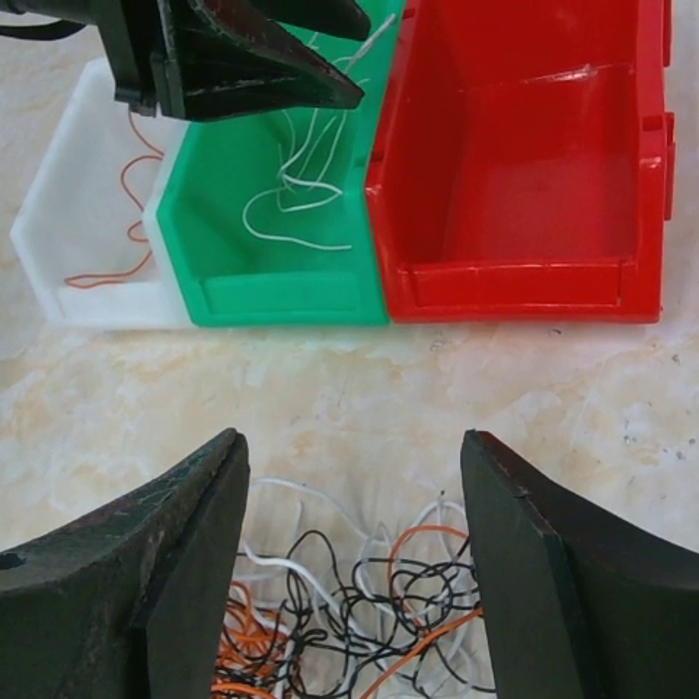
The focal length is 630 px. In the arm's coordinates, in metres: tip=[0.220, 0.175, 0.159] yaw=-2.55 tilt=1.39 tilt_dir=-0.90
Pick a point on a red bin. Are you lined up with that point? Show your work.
Red bin: pixel (520, 181)
Going straight down, the gripper lands at: (505, 555)
Gap right in the image ~ 0.031 m
Gap up in the image ~ 0.191 m
Image right, in the arm's axes = (cos(yaw), sin(yaw)) = (cos(-2.55), sin(-2.55)) = (-0.830, -0.558)
Image up, in the arm's axes = (-sin(yaw), cos(yaw)) = (0.558, -0.830)
Move = gap right * image right + gap up * image up = 0.031 * (-0.830, -0.558) + 0.191 * (0.558, -0.830) = (0.081, -0.176) m
Target = tip + move = (0.220, 0.175) + (0.081, -0.176) = (0.301, -0.001) m
Distance to move = sqrt(0.081**2 + (-0.176)**2) = 0.194 m
Lined up (within 0.02 m)? 0.194 >= 0.02, so no
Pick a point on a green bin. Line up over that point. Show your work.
Green bin: pixel (255, 283)
Going straight down, the gripper lands at: (505, 555)
Gap right in the image ~ -0.105 m
Gap up in the image ~ 0.137 m
Image right, in the arm's axes = (cos(yaw), sin(yaw)) = (cos(-2.55), sin(-2.55)) = (-0.830, -0.558)
Image up, in the arm's axes = (-sin(yaw), cos(yaw)) = (0.558, -0.830)
Move = gap right * image right + gap up * image up = -0.105 * (-0.830, -0.558) + 0.137 * (0.558, -0.830) = (0.164, -0.055) m
Target = tip + move = (0.220, 0.175) + (0.164, -0.055) = (0.384, 0.120) m
Distance to move = sqrt(0.164**2 + (-0.055)**2) = 0.173 m
Lined up before the move (within 0.02 m)? 0.173 >= 0.02, so no
